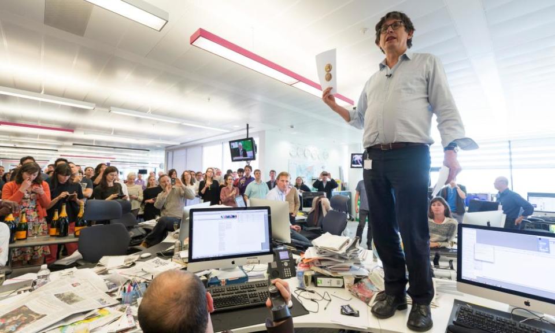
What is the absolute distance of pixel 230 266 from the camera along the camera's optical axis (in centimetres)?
161

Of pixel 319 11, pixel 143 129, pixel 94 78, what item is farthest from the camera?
pixel 143 129

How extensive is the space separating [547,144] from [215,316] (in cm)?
1093

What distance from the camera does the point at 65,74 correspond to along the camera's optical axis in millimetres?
4219

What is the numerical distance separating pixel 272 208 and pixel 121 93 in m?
4.86

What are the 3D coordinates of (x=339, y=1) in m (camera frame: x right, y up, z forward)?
(0.61, 1.63, 2.40)

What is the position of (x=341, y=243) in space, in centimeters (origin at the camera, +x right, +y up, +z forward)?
(43, -51, 162)

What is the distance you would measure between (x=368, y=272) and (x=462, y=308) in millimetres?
513

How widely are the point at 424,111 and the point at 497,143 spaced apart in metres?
10.00

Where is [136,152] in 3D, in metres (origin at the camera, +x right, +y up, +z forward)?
(-8.17, 0.82, 14.10)

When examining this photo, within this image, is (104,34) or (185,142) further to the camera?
(185,142)

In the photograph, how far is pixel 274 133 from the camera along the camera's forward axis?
870cm

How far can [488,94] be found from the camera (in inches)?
183

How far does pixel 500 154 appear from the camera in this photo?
8383mm

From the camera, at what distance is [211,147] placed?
37.1 ft

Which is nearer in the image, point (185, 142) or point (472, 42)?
point (472, 42)

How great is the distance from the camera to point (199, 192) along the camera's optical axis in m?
6.29

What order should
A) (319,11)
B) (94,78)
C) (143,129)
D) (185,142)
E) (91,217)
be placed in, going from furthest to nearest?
1. (185,142)
2. (143,129)
3. (94,78)
4. (91,217)
5. (319,11)

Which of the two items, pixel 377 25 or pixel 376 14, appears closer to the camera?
pixel 377 25

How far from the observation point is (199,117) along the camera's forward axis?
707cm

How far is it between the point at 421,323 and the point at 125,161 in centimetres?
2050

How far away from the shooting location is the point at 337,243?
1.62 metres

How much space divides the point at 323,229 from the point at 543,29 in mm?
3575
